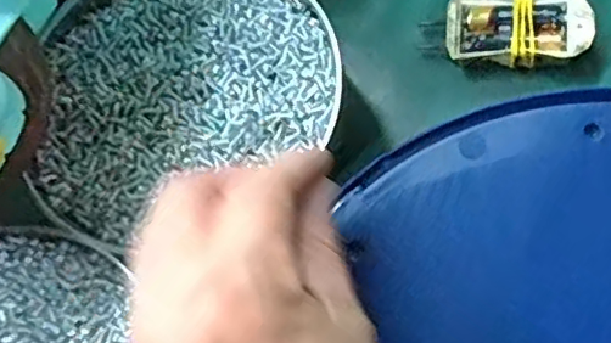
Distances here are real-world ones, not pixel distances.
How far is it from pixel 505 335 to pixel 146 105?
0.190 m

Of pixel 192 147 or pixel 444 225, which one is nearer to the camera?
pixel 444 225

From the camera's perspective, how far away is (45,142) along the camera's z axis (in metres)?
0.347

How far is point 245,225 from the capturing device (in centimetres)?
20.4

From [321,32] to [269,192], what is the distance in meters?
0.136

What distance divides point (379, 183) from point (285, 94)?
0.066 metres

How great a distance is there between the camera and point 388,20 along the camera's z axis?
387 millimetres

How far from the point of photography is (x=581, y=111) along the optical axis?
0.910 ft

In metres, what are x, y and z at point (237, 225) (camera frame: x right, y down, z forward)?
(-0.017, 0.015, 0.205)

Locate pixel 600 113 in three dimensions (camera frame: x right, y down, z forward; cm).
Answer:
(12.3, -2.4, 27.4)

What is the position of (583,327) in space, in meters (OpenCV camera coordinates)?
(0.108, 0.062, 0.259)

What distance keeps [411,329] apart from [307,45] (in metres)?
0.139

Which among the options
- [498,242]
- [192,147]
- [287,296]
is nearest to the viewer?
[287,296]

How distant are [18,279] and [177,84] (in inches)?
4.11

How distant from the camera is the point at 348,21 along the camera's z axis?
393 mm

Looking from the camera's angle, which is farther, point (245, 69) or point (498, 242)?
point (245, 69)

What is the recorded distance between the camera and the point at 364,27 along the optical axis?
1.278 feet

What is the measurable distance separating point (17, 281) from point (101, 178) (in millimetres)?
53

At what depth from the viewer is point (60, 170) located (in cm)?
34.2

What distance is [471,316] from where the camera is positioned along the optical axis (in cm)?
27.0

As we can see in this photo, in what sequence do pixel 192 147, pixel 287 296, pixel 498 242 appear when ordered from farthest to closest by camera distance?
1. pixel 192 147
2. pixel 498 242
3. pixel 287 296

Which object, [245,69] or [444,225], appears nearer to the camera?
[444,225]

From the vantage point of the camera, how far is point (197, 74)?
1.116 ft
